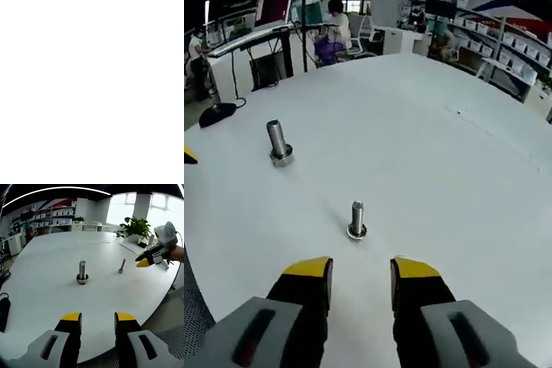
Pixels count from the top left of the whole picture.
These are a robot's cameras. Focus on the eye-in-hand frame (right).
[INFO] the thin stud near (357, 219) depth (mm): 174
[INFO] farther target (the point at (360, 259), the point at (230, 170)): point at (230, 170)
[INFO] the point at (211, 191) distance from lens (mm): 215
